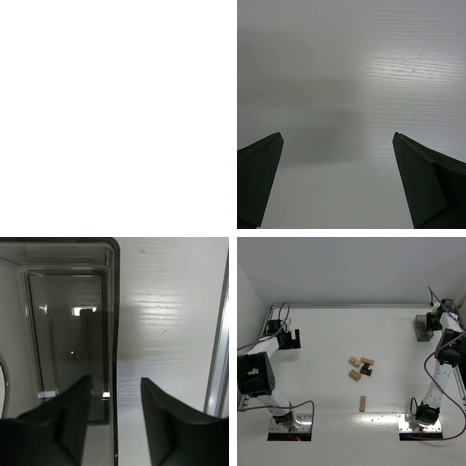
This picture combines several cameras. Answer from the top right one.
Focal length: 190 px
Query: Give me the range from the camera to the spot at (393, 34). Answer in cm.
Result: 18.9
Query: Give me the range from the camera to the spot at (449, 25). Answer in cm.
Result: 19.3
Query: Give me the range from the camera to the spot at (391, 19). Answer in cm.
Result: 18.6
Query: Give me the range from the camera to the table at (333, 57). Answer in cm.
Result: 18.9
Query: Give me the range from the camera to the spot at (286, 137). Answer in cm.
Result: 20.6
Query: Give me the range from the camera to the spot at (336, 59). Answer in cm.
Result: 19.0
